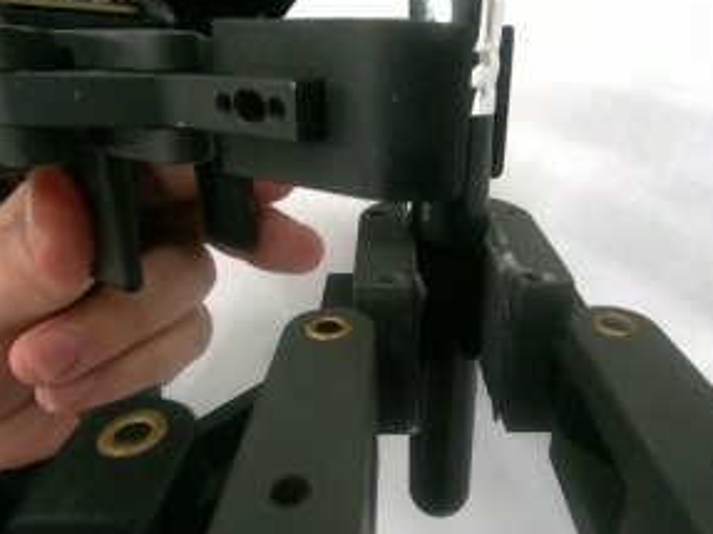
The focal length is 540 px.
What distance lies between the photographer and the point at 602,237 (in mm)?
165

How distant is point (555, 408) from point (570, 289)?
18mm

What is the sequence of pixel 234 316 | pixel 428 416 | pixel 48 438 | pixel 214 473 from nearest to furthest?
pixel 214 473 → pixel 428 416 → pixel 48 438 → pixel 234 316

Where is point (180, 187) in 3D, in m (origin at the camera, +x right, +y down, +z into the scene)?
(-0.044, -0.020, 0.141)

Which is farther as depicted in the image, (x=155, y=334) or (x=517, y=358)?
(x=155, y=334)

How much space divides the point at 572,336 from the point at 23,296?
0.111 metres

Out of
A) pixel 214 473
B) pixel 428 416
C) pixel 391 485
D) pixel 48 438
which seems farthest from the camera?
pixel 391 485

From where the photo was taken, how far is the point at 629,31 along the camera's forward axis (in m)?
0.192

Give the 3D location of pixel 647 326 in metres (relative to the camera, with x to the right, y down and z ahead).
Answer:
(0.041, 0.008, 0.072)

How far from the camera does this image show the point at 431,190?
3.07 inches

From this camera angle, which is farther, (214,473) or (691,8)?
(691,8)

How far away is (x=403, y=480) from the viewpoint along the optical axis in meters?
0.179

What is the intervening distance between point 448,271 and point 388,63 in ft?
0.124

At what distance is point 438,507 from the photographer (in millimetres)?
109

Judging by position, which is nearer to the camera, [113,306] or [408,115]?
[408,115]

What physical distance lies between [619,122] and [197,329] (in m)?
0.152

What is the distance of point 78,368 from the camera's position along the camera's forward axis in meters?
0.128

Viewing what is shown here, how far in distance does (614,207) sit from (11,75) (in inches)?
6.21

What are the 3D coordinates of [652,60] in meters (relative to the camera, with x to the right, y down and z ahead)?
(0.104, -0.072, 0.180)

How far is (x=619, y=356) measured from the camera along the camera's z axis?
6.6cm

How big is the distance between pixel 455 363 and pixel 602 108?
136 mm

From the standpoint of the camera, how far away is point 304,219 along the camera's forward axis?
0.952ft

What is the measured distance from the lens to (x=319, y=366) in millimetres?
67
